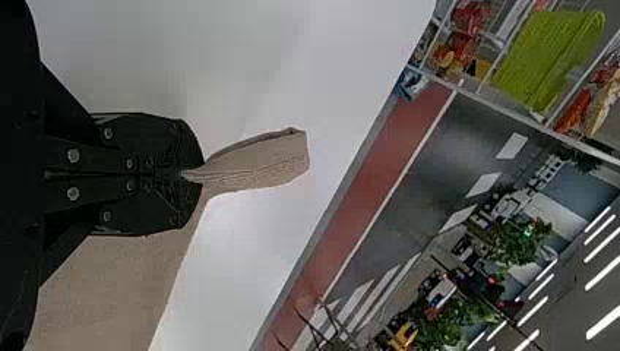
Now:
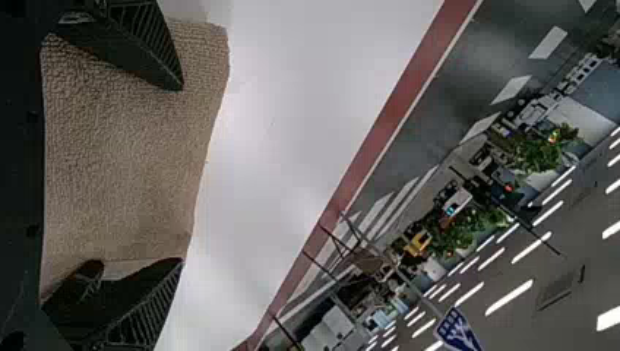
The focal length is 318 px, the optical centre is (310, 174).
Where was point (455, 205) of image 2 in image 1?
[440, 296]
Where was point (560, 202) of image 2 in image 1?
[545, 297]
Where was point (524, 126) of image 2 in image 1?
[500, 219]
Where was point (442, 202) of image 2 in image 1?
[426, 292]
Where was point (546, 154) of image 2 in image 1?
[524, 247]
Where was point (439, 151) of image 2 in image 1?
[420, 238]
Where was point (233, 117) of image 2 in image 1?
[205, 229]
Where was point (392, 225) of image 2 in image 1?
[375, 316]
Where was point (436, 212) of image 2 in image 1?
[421, 303]
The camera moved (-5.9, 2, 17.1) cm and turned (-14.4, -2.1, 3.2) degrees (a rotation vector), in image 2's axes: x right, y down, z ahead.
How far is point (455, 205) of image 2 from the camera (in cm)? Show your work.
In image 1: (440, 296)
Lens distortion: small
With the camera's turn undone = (440, 296) rotated by (14.4, 2.1, -3.2) degrees = (450, 205)
Shift in x = 450 - 455 = -5 px, too small to triangulate
Depth ~ 831.3 cm
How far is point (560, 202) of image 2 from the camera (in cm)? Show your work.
In image 1: (545, 297)
Lens distortion: small
With the camera's turn undone = (545, 297) rotated by (14.4, 2.1, -3.2) degrees = (553, 201)
Shift in x = 553 - 560 = -7 px, too small to triangulate
Depth ~ 820.1 cm
